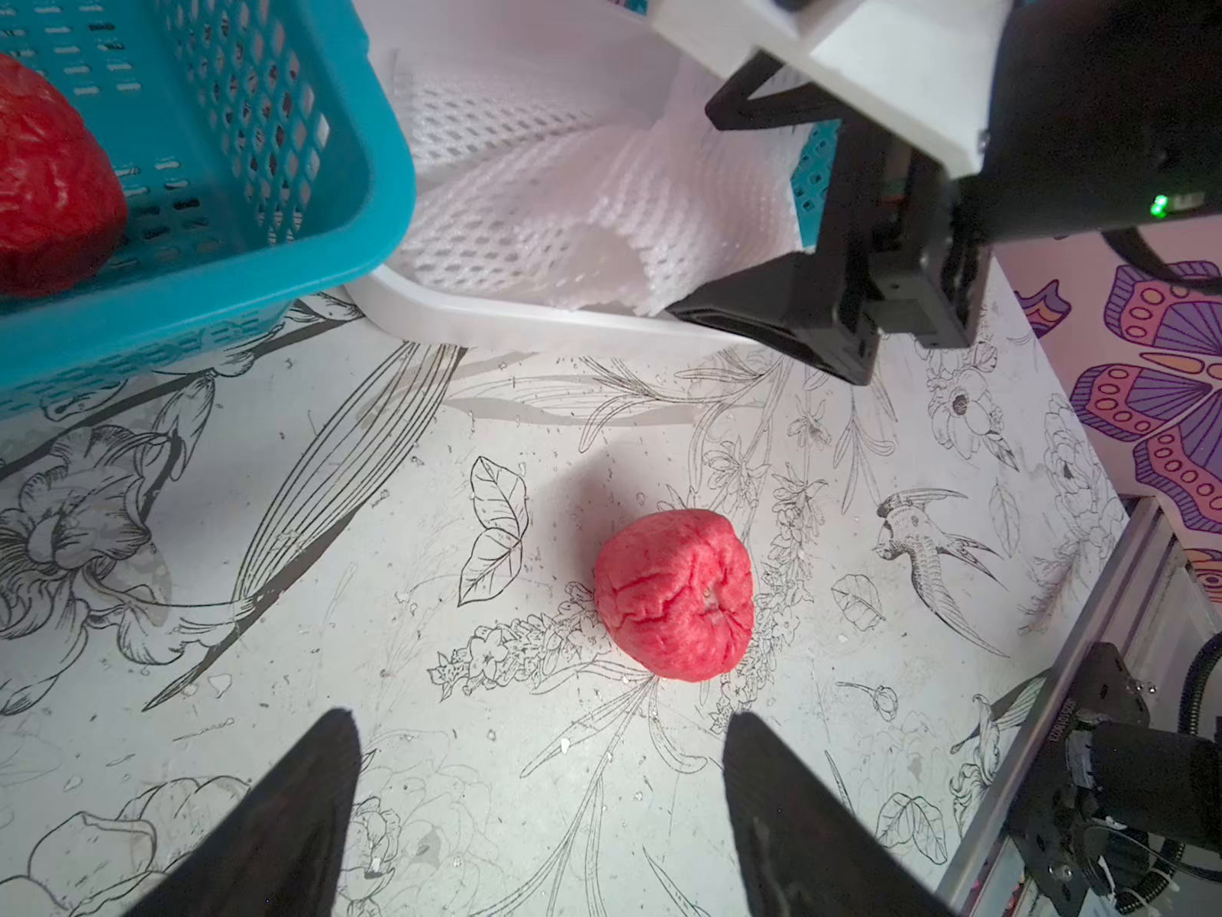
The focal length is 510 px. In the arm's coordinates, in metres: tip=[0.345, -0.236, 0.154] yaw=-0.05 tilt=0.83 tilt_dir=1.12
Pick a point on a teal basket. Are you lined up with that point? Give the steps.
Teal basket: at (231, 100)
Where the gripper would land, going straight down: (415, 663)
Gap right in the image ≈ -0.092 m
Gap up in the image ≈ 0.199 m
Image right, in the arm's axes = (cos(yaw), sin(yaw)) = (cos(-0.05), sin(-0.05)) = (0.999, -0.050)
Image up, in the arm's axes = (-sin(yaw), cos(yaw)) = (0.050, 0.999)
Move = gap right * image right + gap up * image up = -0.092 * (0.999, -0.050) + 0.199 * (0.050, 0.999) = (-0.082, 0.203) m
New position = tip + move = (0.345, -0.236) + (-0.082, 0.203) = (0.263, -0.033) m
Length of the move = sqrt((-0.082)^2 + 0.203^2) = 0.219 m
Lined up (within 0.02 m)? 0.219 >= 0.02, so no
